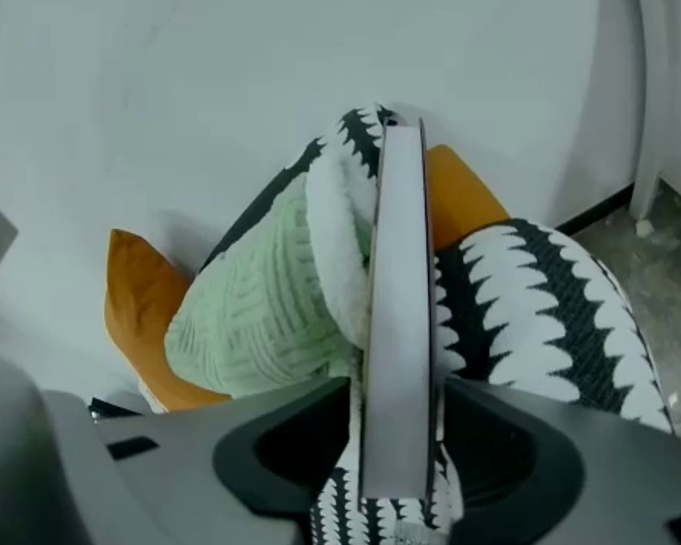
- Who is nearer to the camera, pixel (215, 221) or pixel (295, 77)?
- pixel (295, 77)
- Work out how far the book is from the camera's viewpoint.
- 10.4 cm
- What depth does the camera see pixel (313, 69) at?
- 26.2 cm
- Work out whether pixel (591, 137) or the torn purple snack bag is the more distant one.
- no torn purple snack bag visible
